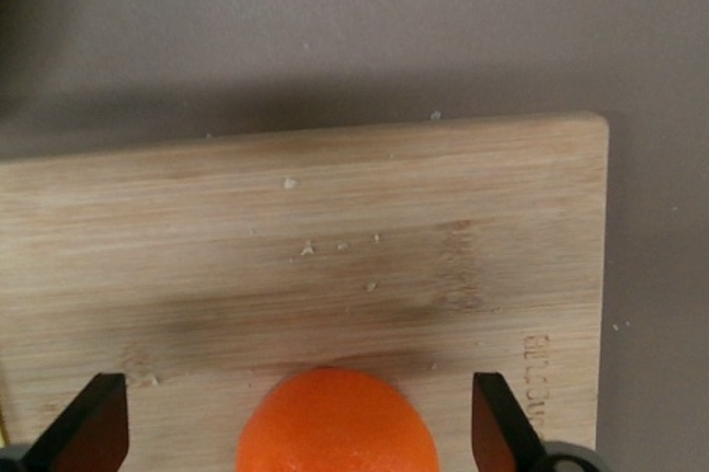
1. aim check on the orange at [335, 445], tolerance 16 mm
no
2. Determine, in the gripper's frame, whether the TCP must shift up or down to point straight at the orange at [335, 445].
down
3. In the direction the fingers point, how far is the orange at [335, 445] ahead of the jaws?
16 mm
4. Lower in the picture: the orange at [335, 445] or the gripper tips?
the orange at [335, 445]
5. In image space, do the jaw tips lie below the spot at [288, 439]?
no
